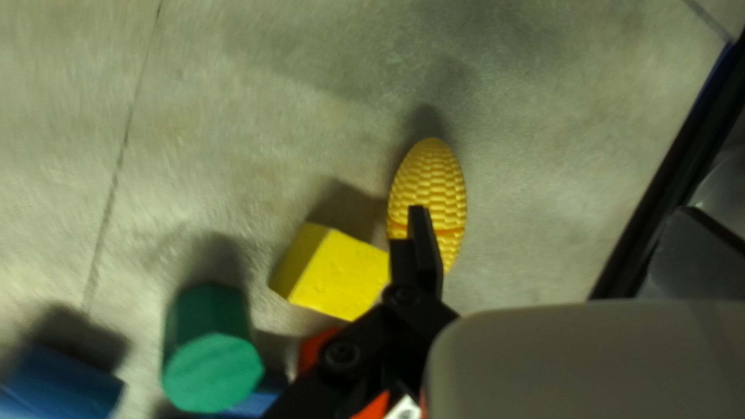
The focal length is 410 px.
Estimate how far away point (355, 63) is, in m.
0.182
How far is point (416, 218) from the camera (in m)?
0.136
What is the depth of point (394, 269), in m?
0.126
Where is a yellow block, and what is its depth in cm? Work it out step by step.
Position in the image: (330, 278)
Edges: (316, 310), (348, 236)
Size in pixels = sqrt((348 - 316)**2 + (310 - 236)**2) = 81 px
Physical size ~ 3.7 cm
Depth = focal length * physical size / size in pixels = 410 * 3.7 / 81 = 18.7 cm
